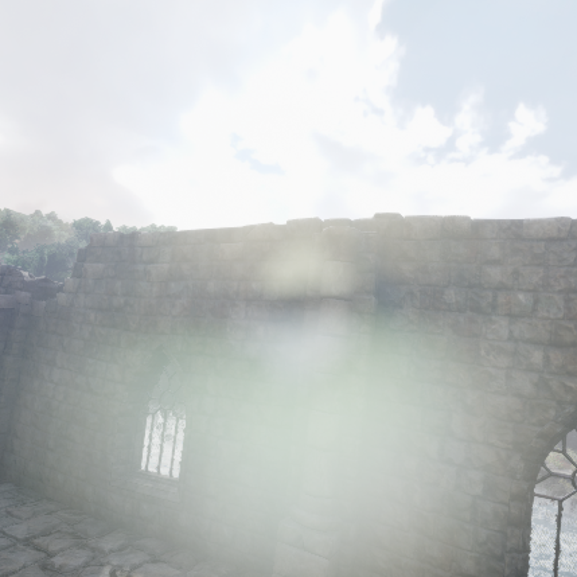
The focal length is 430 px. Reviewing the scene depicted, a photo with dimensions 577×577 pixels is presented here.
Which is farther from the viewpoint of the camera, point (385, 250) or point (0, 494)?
point (0, 494)

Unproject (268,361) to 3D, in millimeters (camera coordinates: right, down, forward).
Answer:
(-396, 1488, 8685)

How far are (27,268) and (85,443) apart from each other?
61.1m

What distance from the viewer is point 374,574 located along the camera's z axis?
23.6 feet

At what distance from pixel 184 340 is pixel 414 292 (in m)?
5.12

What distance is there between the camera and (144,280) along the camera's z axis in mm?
10443

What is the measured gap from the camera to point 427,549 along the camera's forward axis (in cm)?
686

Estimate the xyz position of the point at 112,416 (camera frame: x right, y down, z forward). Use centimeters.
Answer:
(-420, 308, 1035)

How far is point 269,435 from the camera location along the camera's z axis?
8.45 m

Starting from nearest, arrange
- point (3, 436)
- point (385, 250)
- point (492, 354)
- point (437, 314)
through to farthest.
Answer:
point (492, 354)
point (437, 314)
point (385, 250)
point (3, 436)

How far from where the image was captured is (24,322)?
12281mm

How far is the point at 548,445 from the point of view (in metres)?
6.44

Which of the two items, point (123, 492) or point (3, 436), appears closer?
point (123, 492)

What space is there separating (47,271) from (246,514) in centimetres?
6420

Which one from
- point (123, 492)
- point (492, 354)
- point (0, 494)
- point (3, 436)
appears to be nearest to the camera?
point (492, 354)

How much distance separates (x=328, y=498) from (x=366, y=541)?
1052 millimetres

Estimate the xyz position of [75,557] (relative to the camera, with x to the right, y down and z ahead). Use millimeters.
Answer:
(-4139, 5271, 8376)

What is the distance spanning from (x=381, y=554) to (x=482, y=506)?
6.39 ft

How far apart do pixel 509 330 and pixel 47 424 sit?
439 inches

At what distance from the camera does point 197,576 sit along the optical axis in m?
7.93

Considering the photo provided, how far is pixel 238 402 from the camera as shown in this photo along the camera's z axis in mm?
8855

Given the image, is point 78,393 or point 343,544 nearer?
point 343,544

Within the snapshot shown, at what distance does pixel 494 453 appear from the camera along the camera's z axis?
6.61 meters
